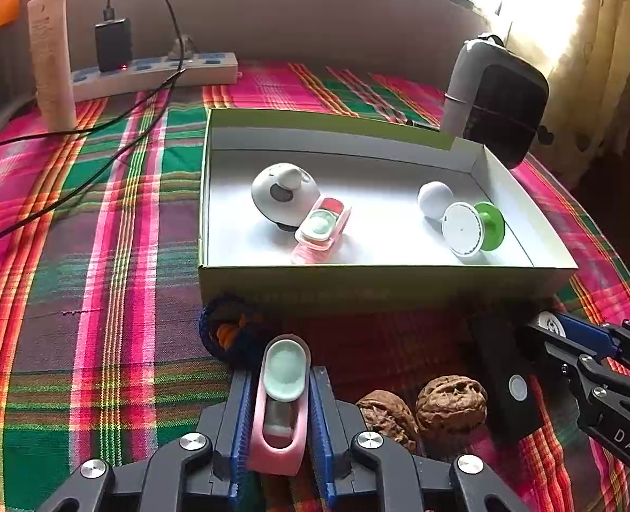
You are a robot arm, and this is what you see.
How far is the point at (311, 501) from me, looking through this camera? I need it in centimetres. No need to be exact.
10 cm
How far is the point at (316, 234) from me, looking through this camera? I need it in centimetres. No need to be exact.
15 cm
How far is the point at (449, 368) from me, looking through this camera? I need it in centimetres. No need to be exact.
15 cm
How far is the point at (394, 408) from me, looking through this camera? I need it in centimetres. No need to be exact.
10 cm
